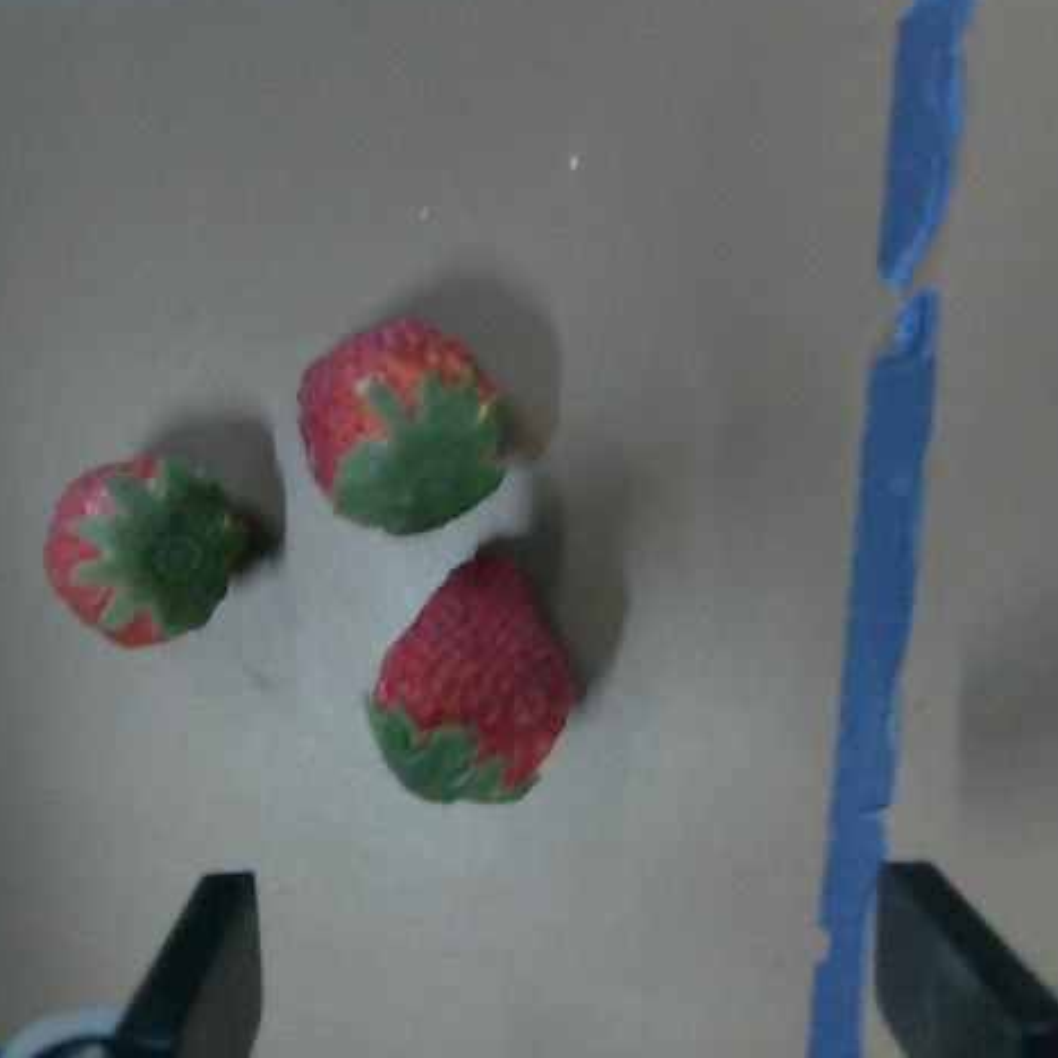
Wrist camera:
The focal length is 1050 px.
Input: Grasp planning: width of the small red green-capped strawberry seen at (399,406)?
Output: Approximately 3.1 cm
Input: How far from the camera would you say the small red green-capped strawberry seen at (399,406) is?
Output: Approximately 15.4 cm
